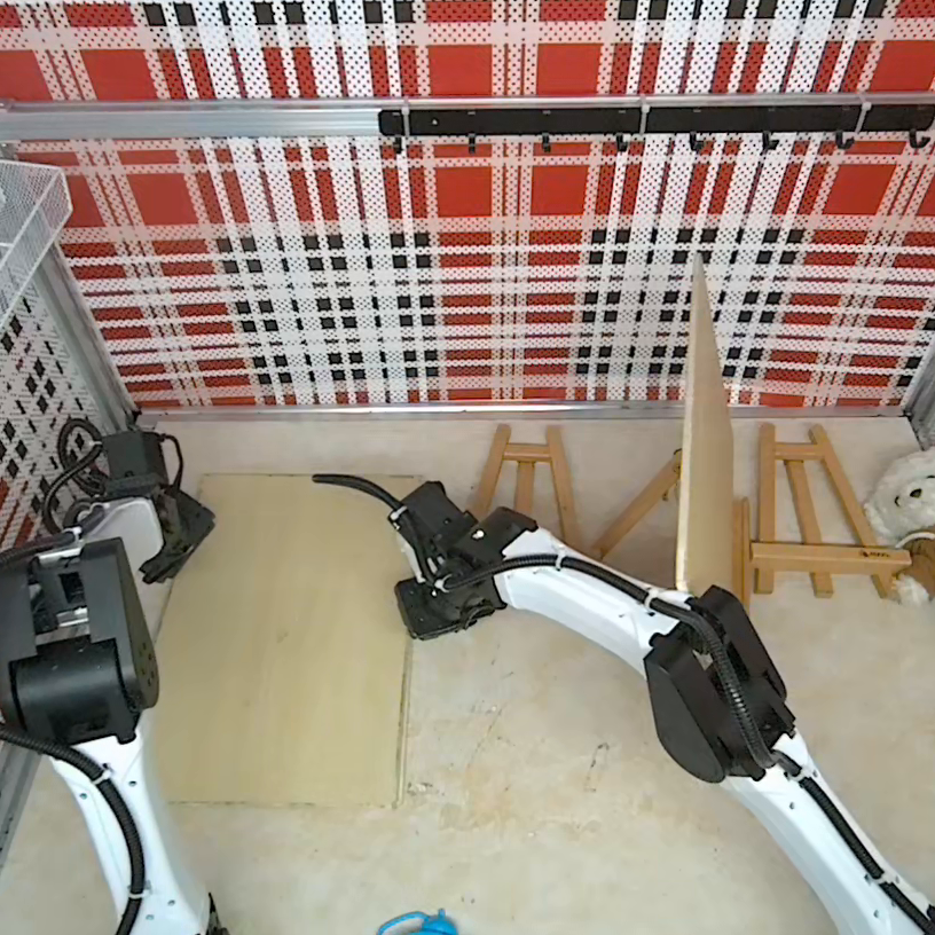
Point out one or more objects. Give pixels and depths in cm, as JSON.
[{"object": "black hook rail", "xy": [541, 120], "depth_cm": 89.5}]
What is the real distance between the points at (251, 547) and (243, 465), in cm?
16.3
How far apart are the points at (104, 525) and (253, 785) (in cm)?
34.8
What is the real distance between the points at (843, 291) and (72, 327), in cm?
102.9
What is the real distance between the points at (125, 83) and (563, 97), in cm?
47.0
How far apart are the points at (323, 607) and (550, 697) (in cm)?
28.9
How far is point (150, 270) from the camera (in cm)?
108.6
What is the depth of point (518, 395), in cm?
129.1
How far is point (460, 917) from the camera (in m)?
0.806
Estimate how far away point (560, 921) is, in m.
0.811
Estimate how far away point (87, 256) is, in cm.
106.4
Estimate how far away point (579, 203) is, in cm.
102.4
